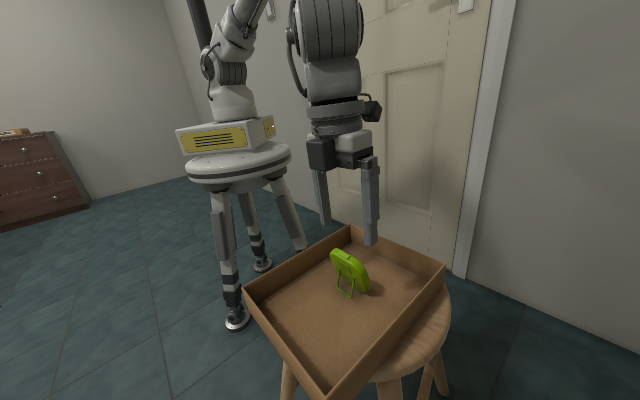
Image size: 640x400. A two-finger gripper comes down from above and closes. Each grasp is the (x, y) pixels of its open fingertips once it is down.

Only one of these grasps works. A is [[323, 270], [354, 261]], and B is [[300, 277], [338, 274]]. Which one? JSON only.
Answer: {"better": "A", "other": "finger_hits_object"}

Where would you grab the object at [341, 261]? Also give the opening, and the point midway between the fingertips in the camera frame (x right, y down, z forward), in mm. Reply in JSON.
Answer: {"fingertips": [[324, 271], [374, 268]], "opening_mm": 78, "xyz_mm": [46, 111, 357]}

